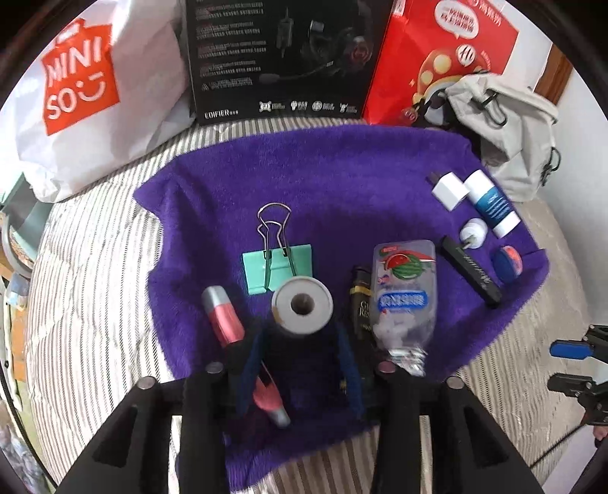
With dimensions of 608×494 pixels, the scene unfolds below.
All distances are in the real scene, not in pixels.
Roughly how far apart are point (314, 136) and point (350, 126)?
4.0 cm

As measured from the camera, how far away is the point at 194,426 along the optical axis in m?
0.05

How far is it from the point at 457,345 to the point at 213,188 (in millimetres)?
219

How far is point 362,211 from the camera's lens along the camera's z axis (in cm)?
18.2

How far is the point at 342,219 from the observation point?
176mm

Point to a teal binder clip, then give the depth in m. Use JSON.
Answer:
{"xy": [277, 266], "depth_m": 0.138}

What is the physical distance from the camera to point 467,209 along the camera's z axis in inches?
8.05

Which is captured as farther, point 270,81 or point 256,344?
point 270,81

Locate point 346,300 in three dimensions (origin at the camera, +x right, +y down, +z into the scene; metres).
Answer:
(0.030, 0.024, 0.148)

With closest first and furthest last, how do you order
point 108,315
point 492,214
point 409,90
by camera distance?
point 108,315, point 492,214, point 409,90

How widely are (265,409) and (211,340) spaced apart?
0.05 m

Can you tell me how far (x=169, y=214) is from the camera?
0.13 meters

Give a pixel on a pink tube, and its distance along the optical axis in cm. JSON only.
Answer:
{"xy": [224, 319], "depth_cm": 11.8}

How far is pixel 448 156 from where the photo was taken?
9.05 inches

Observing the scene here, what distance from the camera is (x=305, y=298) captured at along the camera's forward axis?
11.9 cm

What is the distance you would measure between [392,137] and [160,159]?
248mm

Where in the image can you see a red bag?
(440, 57)

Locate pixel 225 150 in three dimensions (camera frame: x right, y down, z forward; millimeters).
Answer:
(-58, -89, 160)

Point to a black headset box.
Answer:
[281, 57]

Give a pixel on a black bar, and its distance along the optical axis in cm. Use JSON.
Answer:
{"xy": [361, 304], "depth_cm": 13.2}

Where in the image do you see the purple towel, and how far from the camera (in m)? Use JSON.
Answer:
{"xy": [342, 182], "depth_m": 0.195}

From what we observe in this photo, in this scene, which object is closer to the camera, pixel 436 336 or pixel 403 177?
pixel 436 336

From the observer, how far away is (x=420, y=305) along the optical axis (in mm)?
109
